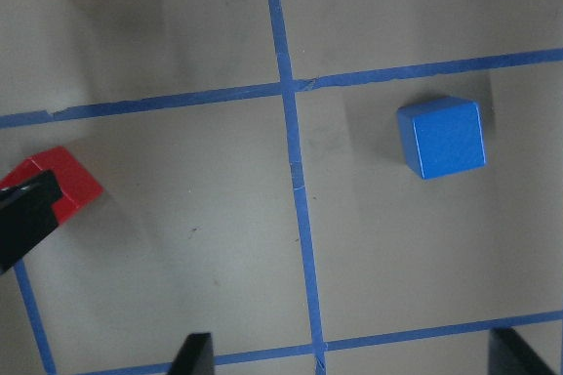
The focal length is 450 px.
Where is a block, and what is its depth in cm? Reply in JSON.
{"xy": [441, 128], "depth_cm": 32.7}
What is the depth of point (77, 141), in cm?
36.4
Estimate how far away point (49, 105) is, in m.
0.356
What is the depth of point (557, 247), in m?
0.411
